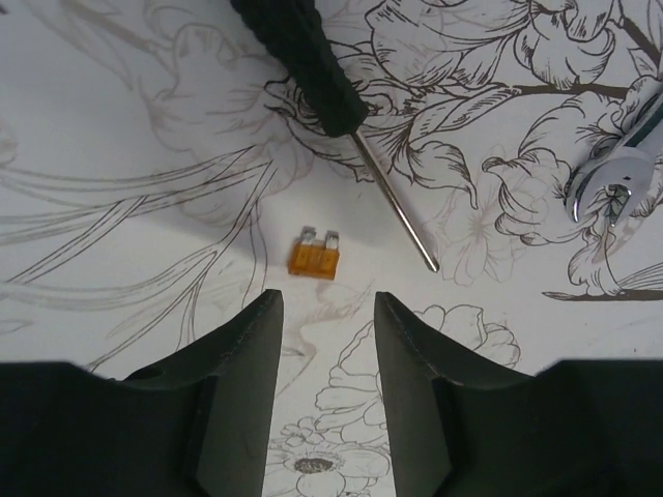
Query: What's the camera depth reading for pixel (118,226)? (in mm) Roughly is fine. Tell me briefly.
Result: 141 mm, roughly.
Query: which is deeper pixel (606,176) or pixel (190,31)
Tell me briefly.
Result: Pixel (606,176), I'd say.
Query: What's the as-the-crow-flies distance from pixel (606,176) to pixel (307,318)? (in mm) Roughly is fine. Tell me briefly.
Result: It's about 137 mm.
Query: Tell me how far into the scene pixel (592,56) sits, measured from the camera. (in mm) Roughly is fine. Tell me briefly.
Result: Somewhere near 142 mm.
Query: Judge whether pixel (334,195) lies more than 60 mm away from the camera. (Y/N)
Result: Y
